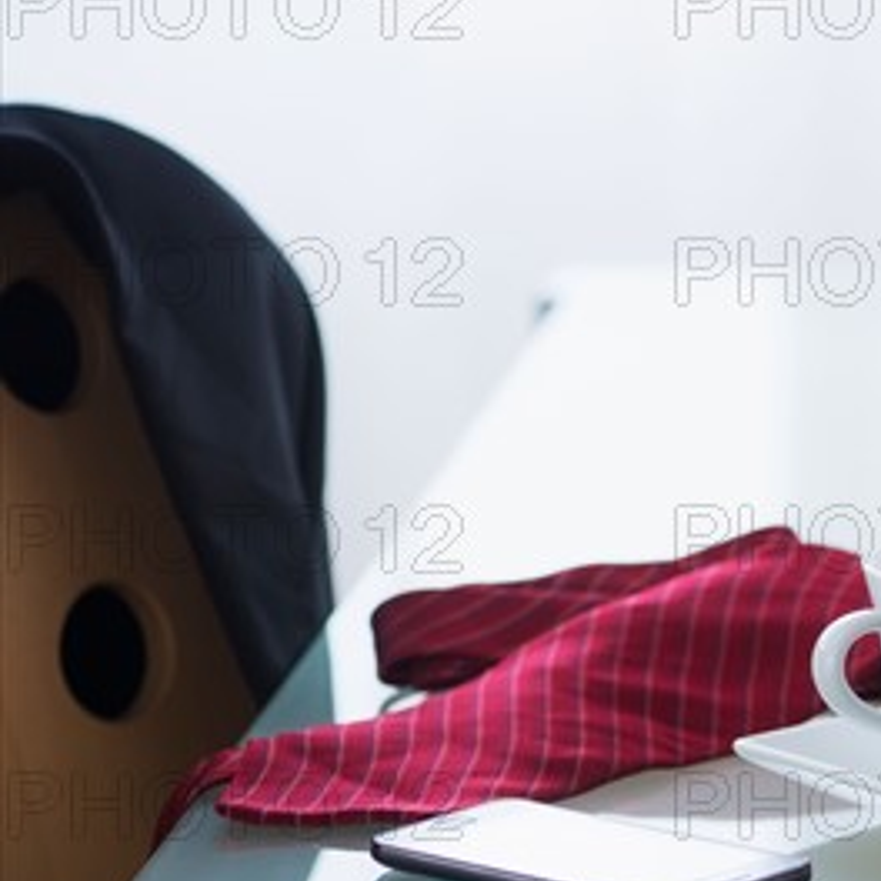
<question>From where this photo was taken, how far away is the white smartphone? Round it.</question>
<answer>1.2 metres</answer>
